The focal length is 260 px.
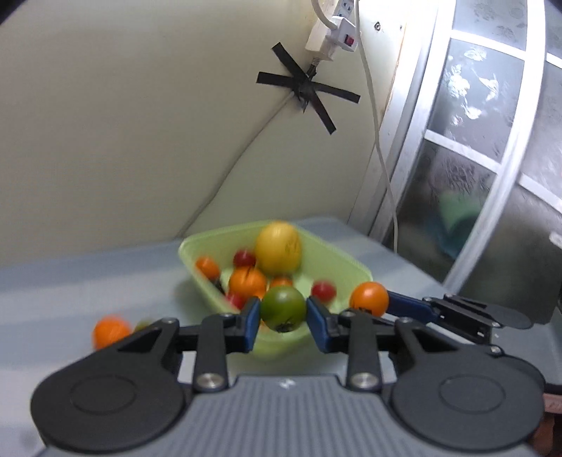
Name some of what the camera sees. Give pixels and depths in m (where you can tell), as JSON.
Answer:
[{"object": "green tomato", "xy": [283, 307]}, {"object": "grey table", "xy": [88, 281], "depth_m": 0.248}, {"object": "glass door", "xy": [491, 140]}, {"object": "yellow lemon", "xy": [278, 248], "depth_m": 0.309}, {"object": "light green bowl", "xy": [196, 262]}, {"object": "orange tomato", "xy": [111, 331], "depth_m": 0.171}]

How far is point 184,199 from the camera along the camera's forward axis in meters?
0.362

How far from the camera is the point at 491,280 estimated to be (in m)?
0.417

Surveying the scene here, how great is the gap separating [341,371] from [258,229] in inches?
8.23

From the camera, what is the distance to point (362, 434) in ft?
0.137

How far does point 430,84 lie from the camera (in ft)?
1.471

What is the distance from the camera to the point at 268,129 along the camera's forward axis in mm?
384

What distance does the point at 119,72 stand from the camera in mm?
210

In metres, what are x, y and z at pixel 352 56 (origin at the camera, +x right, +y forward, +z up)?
(0.121, 0.387, 0.345)

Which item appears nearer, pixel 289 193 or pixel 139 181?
pixel 139 181

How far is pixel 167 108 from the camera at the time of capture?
0.274m

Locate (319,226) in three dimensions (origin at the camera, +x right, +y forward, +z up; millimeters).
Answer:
(65, 517, 30)

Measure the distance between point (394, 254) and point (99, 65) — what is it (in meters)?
0.560

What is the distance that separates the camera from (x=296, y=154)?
17.58 inches

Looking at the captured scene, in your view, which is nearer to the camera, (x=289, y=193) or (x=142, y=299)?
(x=142, y=299)

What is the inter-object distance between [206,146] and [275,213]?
0.194 m

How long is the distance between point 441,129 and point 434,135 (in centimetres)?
2.4
